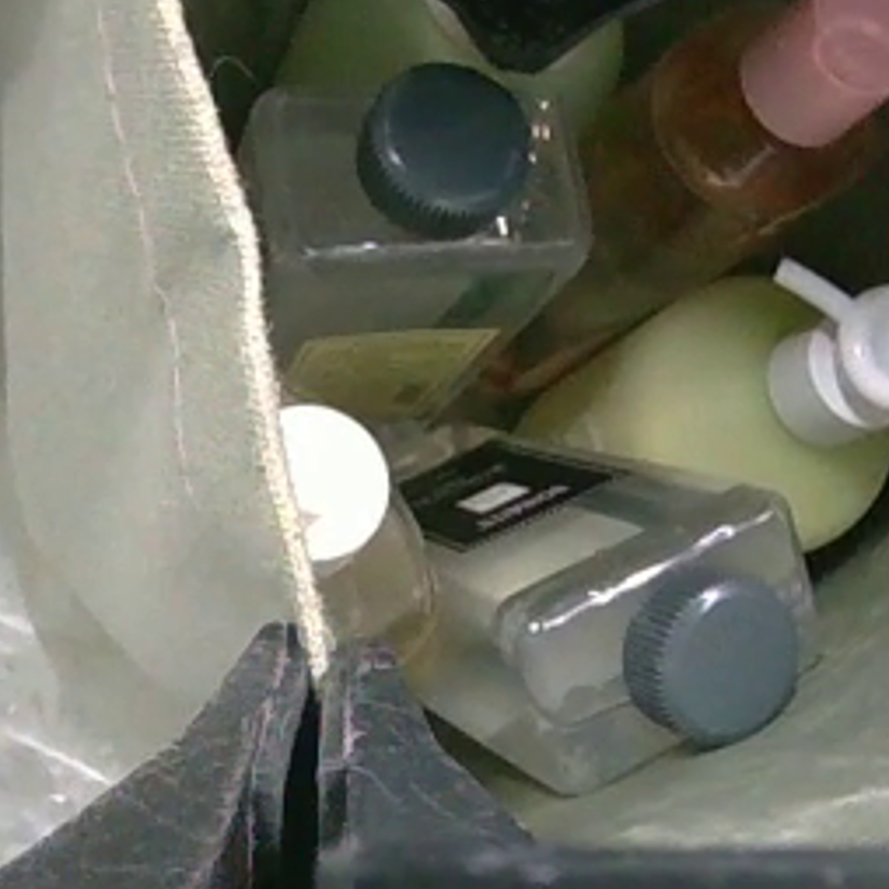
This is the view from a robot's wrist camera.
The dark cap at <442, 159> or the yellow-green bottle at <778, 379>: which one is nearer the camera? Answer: the dark cap
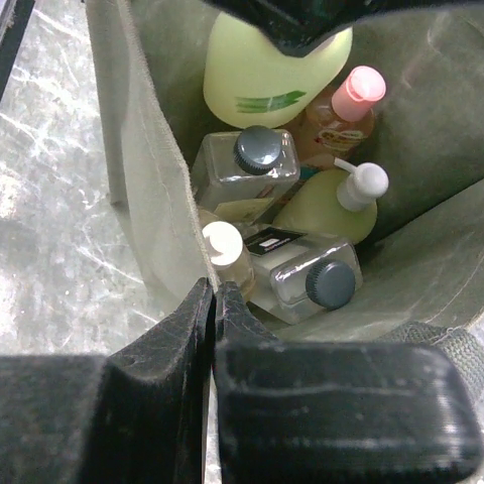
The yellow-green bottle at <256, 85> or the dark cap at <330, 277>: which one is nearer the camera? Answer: the yellow-green bottle
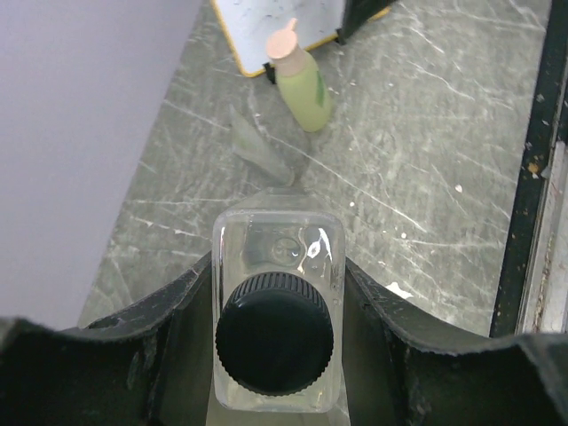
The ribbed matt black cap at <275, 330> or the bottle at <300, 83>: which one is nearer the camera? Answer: the ribbed matt black cap
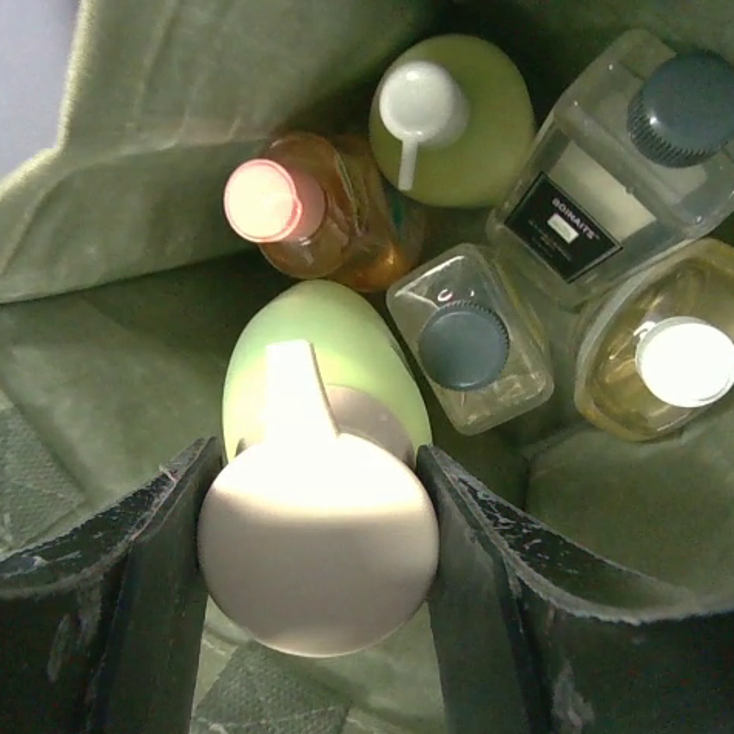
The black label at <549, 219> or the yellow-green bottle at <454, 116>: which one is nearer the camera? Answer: the yellow-green bottle
